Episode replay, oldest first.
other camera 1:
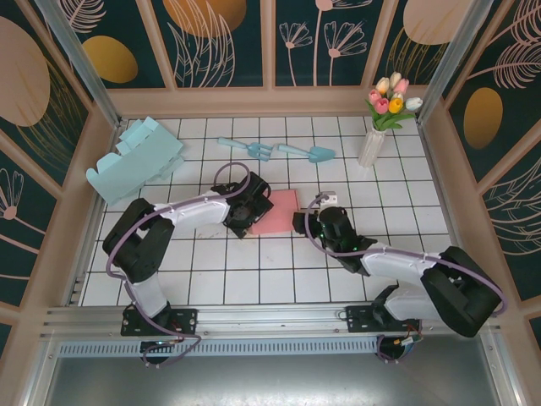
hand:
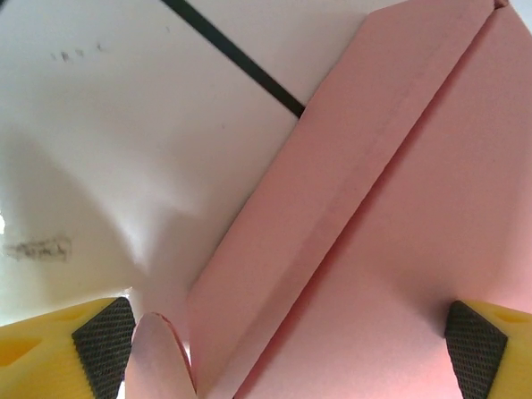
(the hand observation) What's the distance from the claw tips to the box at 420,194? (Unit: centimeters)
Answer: ~4.6 cm
